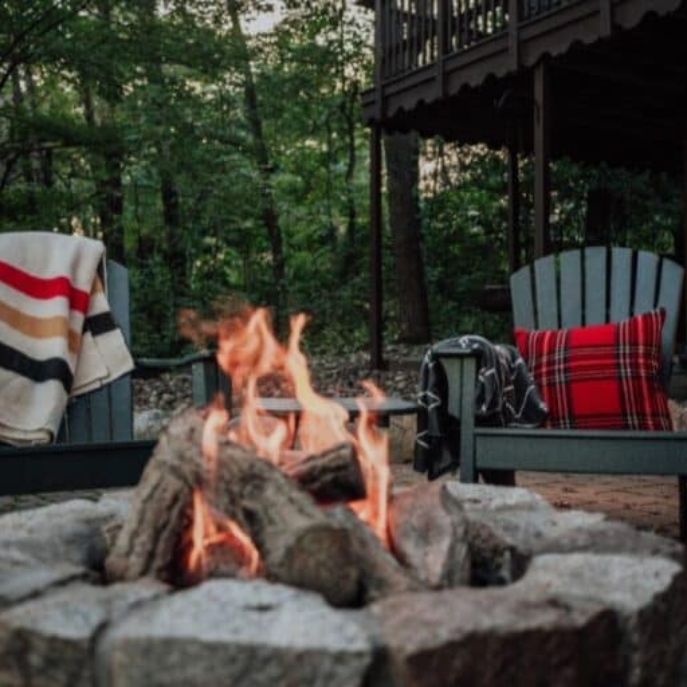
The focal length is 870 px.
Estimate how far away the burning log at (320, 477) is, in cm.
150.4
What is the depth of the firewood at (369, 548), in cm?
125.7
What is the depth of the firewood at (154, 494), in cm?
139.3
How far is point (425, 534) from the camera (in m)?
1.40
